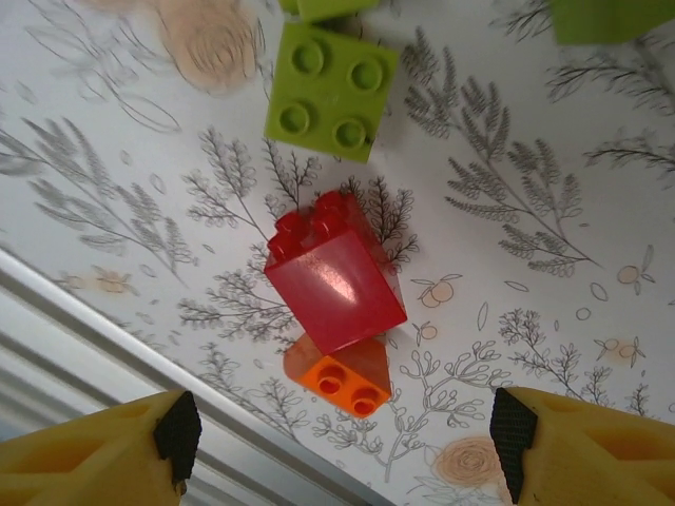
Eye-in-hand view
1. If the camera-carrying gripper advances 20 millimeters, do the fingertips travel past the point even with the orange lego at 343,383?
no
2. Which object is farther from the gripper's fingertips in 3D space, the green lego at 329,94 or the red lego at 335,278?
the green lego
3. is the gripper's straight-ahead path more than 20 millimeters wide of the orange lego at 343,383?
yes
